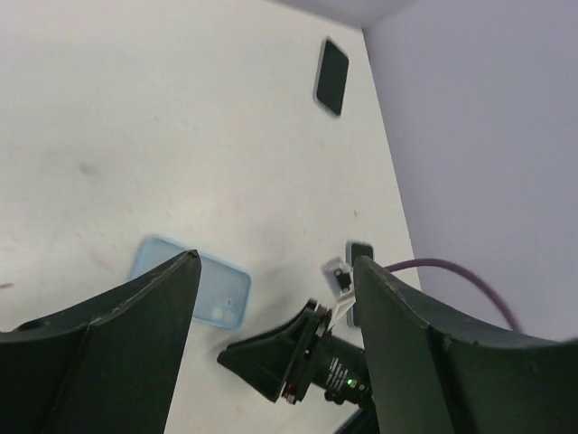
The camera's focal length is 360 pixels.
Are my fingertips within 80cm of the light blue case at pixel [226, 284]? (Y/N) Y.
